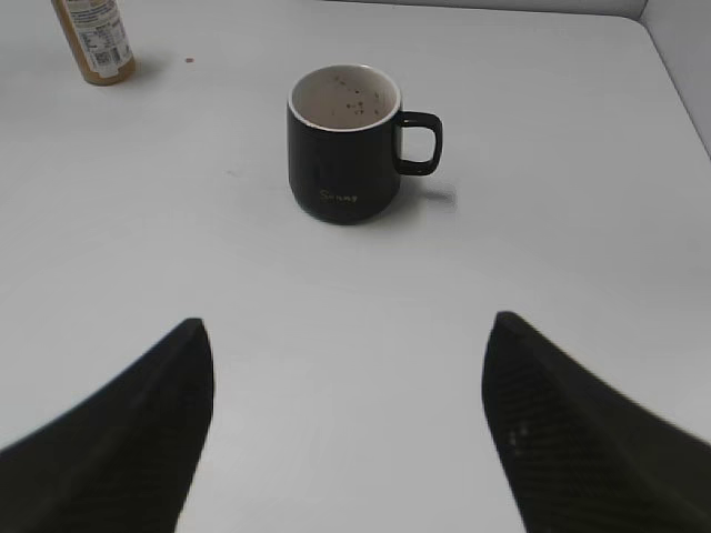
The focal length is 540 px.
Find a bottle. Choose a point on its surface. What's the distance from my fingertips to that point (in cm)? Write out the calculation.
Where the fingertips would meet: pixel (352, 360), depth ≈ 12.1 cm
Bottle: pixel (92, 24), depth ≈ 47.6 cm
Forward = object depth − fingertip depth = 47.6 − 12.1 = 35.5 cm
Right of the fingertips ≈ -22.8 cm
Down from the fingertips ≈ -21.7 cm
Straight-line distance = √(forward² + right² + down²) = √(35.5² + (-22.8)² + (-21.7)²) = 47.4 cm
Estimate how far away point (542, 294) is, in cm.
37.9
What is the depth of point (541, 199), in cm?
43.6
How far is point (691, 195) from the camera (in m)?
0.440
